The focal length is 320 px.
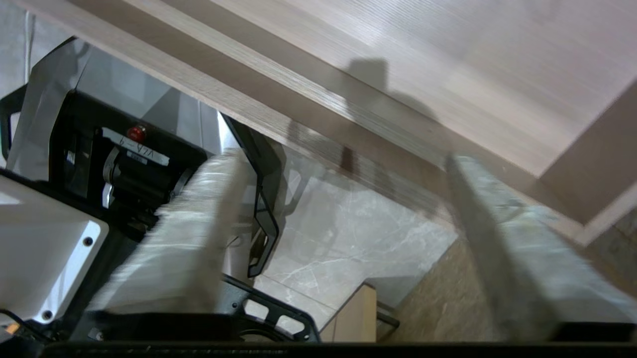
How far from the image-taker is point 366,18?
391mm

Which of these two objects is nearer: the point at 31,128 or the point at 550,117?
the point at 550,117

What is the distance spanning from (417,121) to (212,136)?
0.319m

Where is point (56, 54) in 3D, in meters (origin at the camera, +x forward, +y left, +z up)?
(0.511, 0.413, 0.200)

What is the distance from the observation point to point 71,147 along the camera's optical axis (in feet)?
1.862

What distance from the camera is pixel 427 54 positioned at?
0.394 meters

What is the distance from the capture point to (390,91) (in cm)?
42.3

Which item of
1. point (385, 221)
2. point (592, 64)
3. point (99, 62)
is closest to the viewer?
point (592, 64)

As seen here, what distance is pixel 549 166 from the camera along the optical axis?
42.2 cm

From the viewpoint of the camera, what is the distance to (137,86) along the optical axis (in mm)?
509

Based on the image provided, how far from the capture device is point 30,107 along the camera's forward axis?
541 millimetres

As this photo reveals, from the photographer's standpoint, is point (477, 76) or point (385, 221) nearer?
point (477, 76)

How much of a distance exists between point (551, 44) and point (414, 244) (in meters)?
0.521

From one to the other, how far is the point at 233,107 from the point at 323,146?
86mm

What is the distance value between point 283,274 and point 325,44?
0.612 m

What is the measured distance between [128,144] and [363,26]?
0.429 m

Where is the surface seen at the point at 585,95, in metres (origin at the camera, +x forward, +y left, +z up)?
(0.377, -0.313, 0.100)

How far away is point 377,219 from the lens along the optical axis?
771 mm

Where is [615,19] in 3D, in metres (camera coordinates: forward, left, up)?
(0.340, -0.312, 0.170)

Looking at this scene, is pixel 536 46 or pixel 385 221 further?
pixel 385 221

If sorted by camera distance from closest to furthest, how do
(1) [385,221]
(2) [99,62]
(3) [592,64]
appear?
(3) [592,64] < (2) [99,62] < (1) [385,221]

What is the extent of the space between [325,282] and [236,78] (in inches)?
26.02

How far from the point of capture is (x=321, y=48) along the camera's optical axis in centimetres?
41.8
